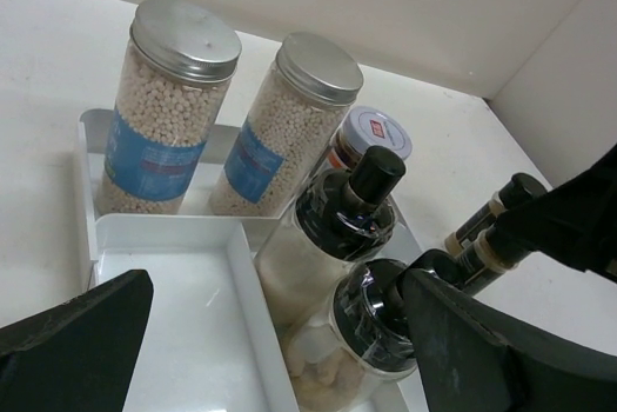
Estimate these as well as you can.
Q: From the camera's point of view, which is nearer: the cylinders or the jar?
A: The cylinders
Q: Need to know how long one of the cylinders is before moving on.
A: Approx. 13.2 cm
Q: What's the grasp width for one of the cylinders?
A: Approx. 5.6 cm
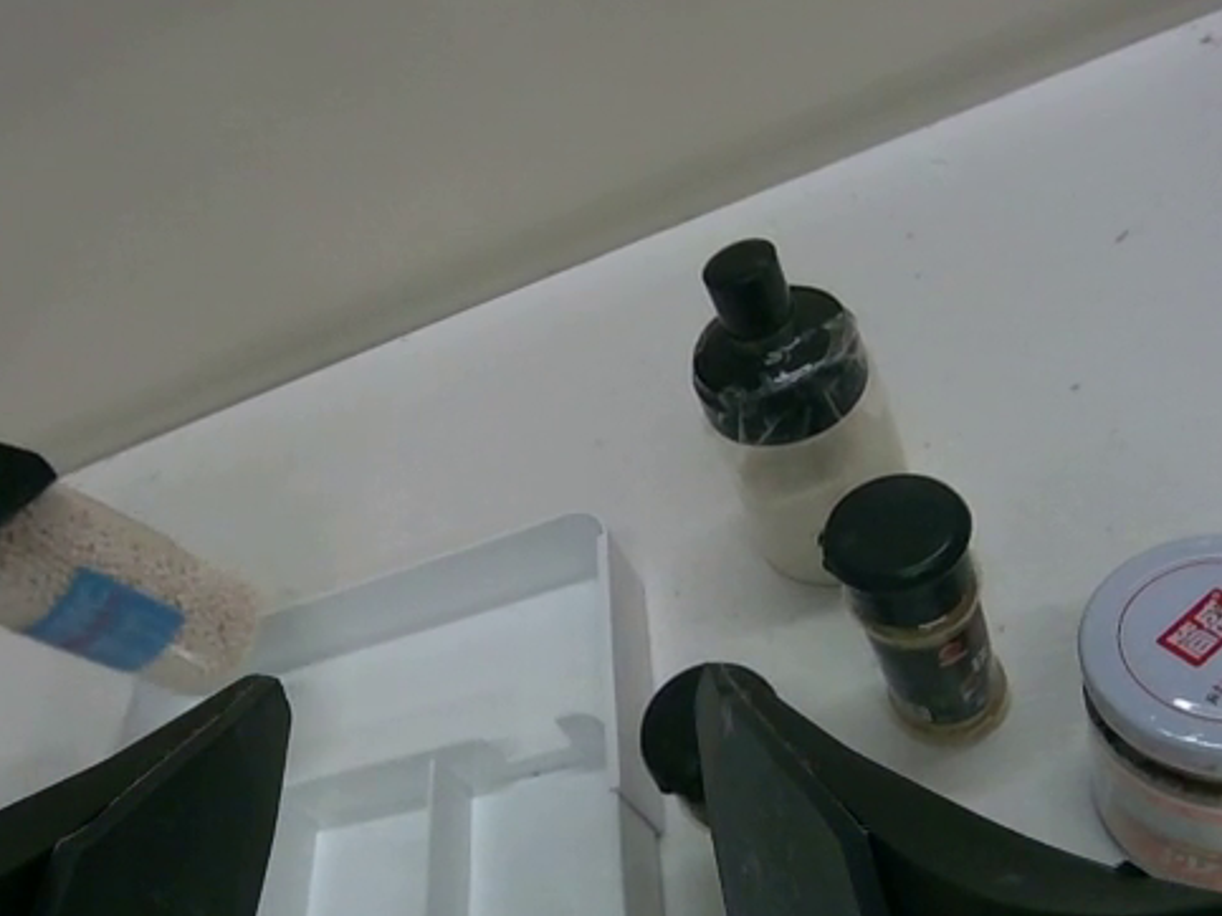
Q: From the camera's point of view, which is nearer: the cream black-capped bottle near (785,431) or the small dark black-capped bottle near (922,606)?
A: The small dark black-capped bottle
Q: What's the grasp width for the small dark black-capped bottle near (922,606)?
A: Approx. 3.5 cm
